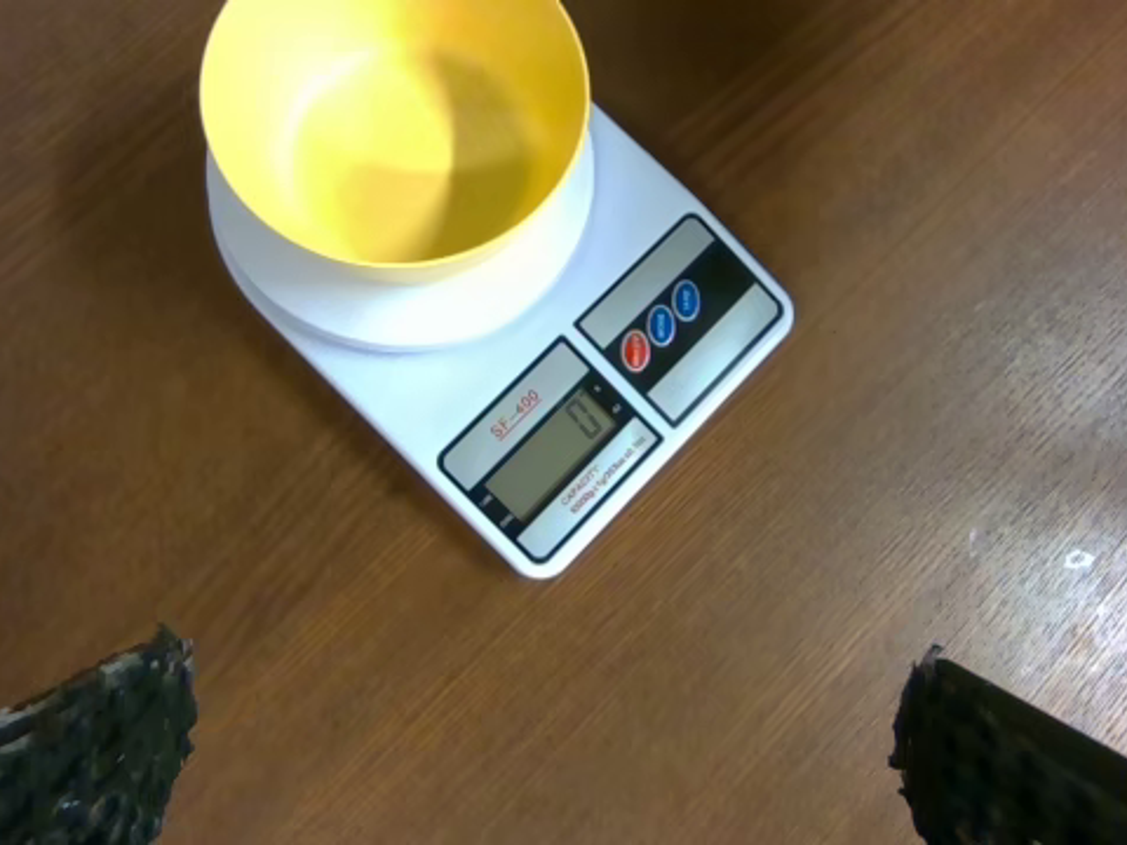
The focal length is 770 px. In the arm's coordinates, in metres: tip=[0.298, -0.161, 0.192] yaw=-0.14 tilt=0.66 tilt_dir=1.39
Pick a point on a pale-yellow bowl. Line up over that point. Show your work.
Pale-yellow bowl: pixel (397, 106)
Spot straight below the gripper: (534, 615)
Offset right in the image ≈ -0.055 m
Offset up in the image ≈ 0.183 m
Image right, in the arm's axes = (cos(yaw), sin(yaw)) = (cos(-0.14), sin(-0.14)) = (0.990, -0.140)
Image up, in the arm's axes = (-sin(yaw), cos(yaw)) = (0.140, 0.990)
Move = offset right * image right + offset up * image up = -0.055 * (0.990, -0.140) + 0.183 * (0.140, 0.990) = (-0.029, 0.189) m
Goal = tip + move = (0.298, -0.161) + (-0.029, 0.189) = (0.269, 0.028) m
Distance to move = sqrt((-0.029)^2 + 0.189^2) = 0.191 m
Lined up to begin with (within 0.02 m)? 0.191 >= 0.02, so no
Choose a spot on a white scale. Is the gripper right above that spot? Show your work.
White scale: pixel (538, 372)
Spot straight below the gripper: (534, 615)
Offset right in the image ≈ -0.001 m
Offset up in the image ≈ 0.090 m
Image right, in the arm's axes = (cos(yaw), sin(yaw)) = (cos(-0.14), sin(-0.14)) = (0.990, -0.140)
Image up, in the arm's axes = (-sin(yaw), cos(yaw)) = (0.140, 0.990)
Move = offset right * image right + offset up * image up = -0.001 * (0.990, -0.140) + 0.090 * (0.140, 0.990) = (0.012, 0.089) m
Goal = tip + move = (0.298, -0.161) + (0.012, 0.089) = (0.310, -0.072) m
Distance to move = sqrt(0.012^2 + 0.089^2) = 0.090 m
Lined up (within 0.02 m)? 0.090 >= 0.02, so no
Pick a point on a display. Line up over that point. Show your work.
Display: pixel (564, 442)
Spot straight below the gripper: (534, 615)
Offset right in the image ≈ 0.010 m
Offset up in the image ≈ 0.064 m
Image right, in the arm's axes = (cos(yaw), sin(yaw)) = (cos(-0.14), sin(-0.14)) = (0.990, -0.140)
Image up, in the arm's axes = (-sin(yaw), cos(yaw)) = (0.140, 0.990)
Move = offset right * image right + offset up * image up = 0.010 * (0.990, -0.140) + 0.064 * (0.140, 0.990) = (0.019, 0.062) m
Goal = tip + move = (0.298, -0.161) + (0.019, 0.062) = (0.317, -0.099) m
Distance to move = sqrt(0.019^2 + 0.062^2) = 0.065 m
Lined up to begin with (within 0.02 m)? 0.065 >= 0.02, so no
